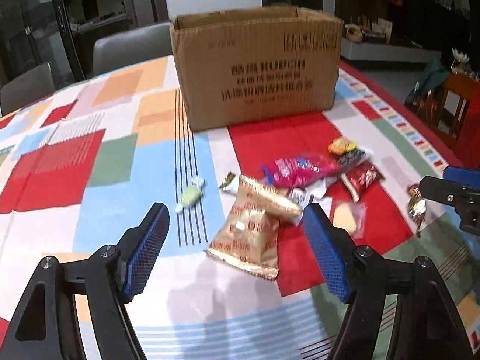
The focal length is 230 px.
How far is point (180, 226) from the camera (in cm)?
21.7
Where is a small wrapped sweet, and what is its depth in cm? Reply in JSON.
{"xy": [191, 196], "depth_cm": 23.4}
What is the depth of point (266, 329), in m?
0.136
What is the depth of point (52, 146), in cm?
34.7
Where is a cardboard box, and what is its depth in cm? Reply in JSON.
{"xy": [257, 66], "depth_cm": 27.8}
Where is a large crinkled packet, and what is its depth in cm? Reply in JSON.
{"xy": [253, 228], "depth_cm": 17.5}
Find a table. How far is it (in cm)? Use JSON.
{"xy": [54, 176], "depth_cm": 28.2}
